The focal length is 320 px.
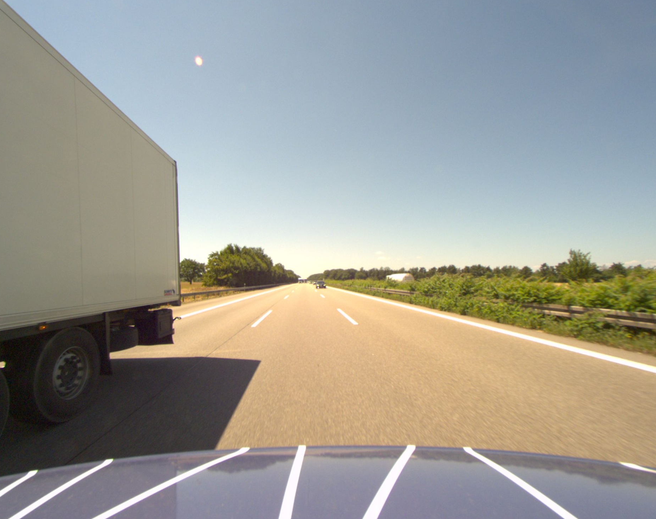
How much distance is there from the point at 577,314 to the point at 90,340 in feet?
33.6

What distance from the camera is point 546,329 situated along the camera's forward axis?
30.6 ft

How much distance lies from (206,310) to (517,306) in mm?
15028

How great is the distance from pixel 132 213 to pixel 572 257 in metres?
44.5

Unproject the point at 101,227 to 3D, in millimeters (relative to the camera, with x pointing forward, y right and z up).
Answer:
(3999, -2958, 408)

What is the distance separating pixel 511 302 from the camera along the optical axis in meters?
10.9

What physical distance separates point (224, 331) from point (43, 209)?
26.0 feet

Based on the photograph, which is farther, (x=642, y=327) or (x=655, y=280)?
(x=655, y=280)

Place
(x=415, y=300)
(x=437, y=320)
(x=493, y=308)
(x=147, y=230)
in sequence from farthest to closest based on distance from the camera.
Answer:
(x=415, y=300) > (x=437, y=320) > (x=493, y=308) > (x=147, y=230)

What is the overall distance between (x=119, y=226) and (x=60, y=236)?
3.80ft

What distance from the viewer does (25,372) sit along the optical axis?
2.94m

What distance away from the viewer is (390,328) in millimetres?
10484

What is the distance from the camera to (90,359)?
146 inches

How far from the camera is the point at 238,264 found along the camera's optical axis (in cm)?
5473

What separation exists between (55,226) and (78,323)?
1094 mm

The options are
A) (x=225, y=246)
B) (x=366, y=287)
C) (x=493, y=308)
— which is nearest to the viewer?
(x=493, y=308)

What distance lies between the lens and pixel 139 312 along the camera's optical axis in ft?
15.9

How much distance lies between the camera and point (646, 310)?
698 cm

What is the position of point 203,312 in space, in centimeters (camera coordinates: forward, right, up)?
(1723, -698, -294)

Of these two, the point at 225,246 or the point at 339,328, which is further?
the point at 225,246

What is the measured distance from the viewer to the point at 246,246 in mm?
70375

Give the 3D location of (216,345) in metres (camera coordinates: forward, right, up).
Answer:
(8.14, -2.98, -2.27)

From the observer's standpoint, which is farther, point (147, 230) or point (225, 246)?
point (225, 246)
